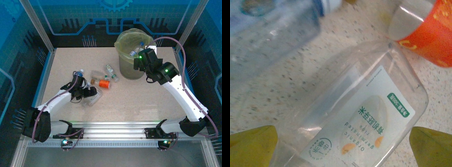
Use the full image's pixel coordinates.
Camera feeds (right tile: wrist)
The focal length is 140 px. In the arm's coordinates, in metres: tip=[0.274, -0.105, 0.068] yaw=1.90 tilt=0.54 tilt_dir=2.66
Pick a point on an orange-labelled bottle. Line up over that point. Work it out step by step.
Orange-labelled bottle: pixel (431, 34)
Going straight down, the gripper lands at: (338, 128)
Error right in the image ~ 0.088 m
Error up in the image ~ 0.073 m
Image right, in the arm's axes = (cos(yaw), sin(yaw)) = (cos(1.90), sin(1.90)) = (-0.323, 0.946)
Image up, in the arm's axes = (-sin(yaw), cos(yaw)) = (-0.946, -0.323)
Move = error right * image right + error up * image up = 0.088 * (-0.323, 0.946) + 0.073 * (-0.946, -0.323) = (-0.097, 0.060) m
Target = tip + move = (0.274, -0.105) + (-0.097, 0.060) = (0.177, -0.045) m
Length of the move = sqrt((-0.097)**2 + 0.060**2) = 0.114 m
Lined up before moving (within 0.02 m)? 0.114 >= 0.02, so no
